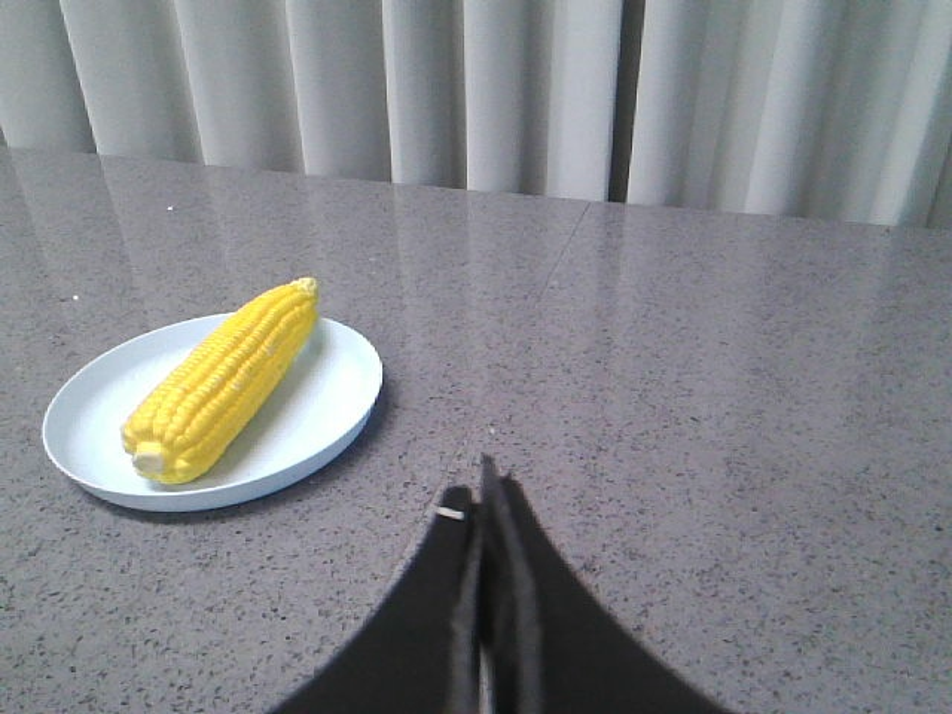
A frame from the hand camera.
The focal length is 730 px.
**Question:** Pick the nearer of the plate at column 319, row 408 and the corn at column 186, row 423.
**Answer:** The corn

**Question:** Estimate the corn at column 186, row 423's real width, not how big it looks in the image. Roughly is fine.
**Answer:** Approx. 5 centimetres

